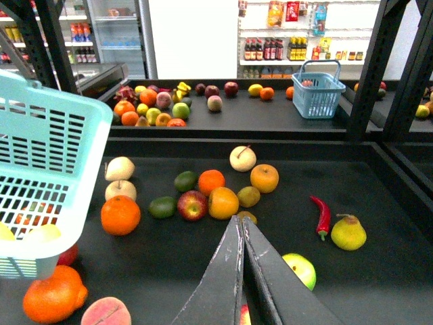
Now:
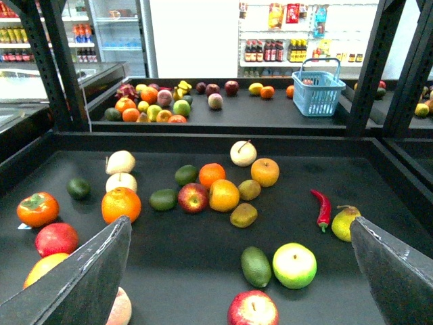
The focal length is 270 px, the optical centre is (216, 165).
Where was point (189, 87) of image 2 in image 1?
[189, 89]
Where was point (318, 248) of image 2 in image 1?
[317, 256]
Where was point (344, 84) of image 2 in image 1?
[344, 87]
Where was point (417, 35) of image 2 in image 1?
[418, 39]
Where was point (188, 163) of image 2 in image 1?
[187, 169]
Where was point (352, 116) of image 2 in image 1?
[352, 120]
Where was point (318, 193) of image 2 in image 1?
[318, 200]
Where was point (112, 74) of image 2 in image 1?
[111, 75]
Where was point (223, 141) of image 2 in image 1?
[222, 146]
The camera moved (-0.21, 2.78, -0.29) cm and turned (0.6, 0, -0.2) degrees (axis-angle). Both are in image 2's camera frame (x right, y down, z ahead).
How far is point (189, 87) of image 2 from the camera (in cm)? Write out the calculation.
Same point in image 1: (189, 89)
Lens distortion: small
With the camera's turn undone = (189, 89) rotated by (-0.6, 0, 0.2) degrees = (189, 92)
Disparity in y = 92 − 87 = 5 px, too small to triangulate
Depth by eye ≈ 181.8 cm
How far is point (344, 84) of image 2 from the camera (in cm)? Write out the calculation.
Same point in image 1: (344, 87)
Lens distortion: small
With the camera's turn undone = (344, 87) rotated by (-0.6, 0, 0.2) degrees = (344, 90)
Disparity in y = 90 − 84 = 6 px, too small to triangulate
Depth by eye ≈ 133.6 cm
